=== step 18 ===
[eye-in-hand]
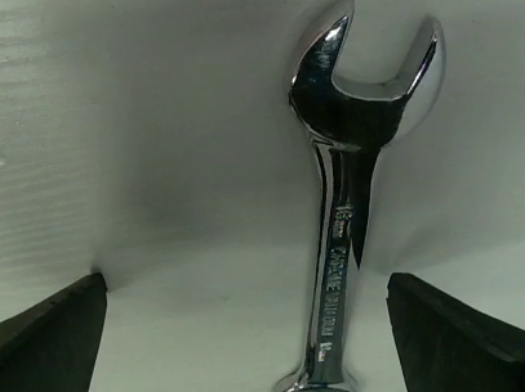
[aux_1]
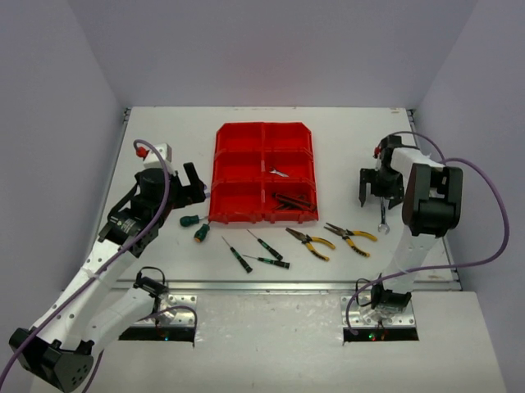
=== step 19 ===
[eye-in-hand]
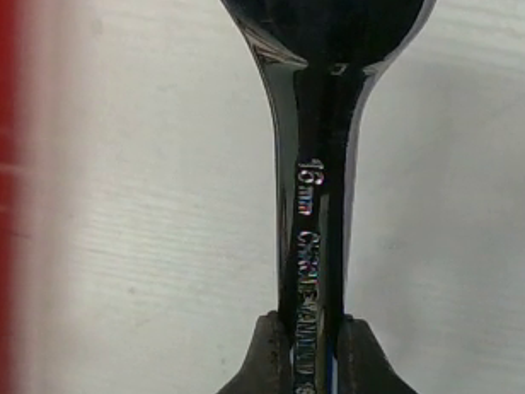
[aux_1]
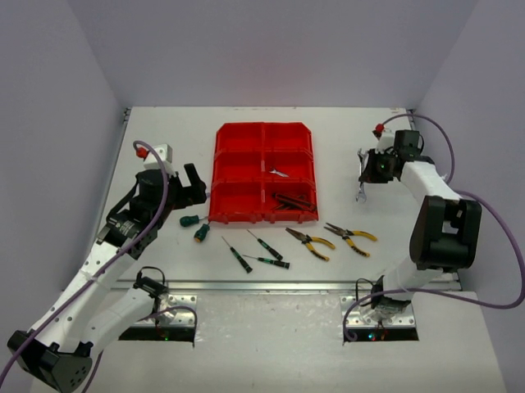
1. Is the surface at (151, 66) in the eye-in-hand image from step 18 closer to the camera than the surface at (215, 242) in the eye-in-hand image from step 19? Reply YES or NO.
YES
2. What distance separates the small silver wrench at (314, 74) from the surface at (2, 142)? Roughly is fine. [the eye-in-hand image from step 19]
20 cm
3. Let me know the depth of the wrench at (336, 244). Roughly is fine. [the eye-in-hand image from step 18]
14 cm
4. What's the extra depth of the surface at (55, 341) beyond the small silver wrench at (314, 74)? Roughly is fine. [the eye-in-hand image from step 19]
17 cm
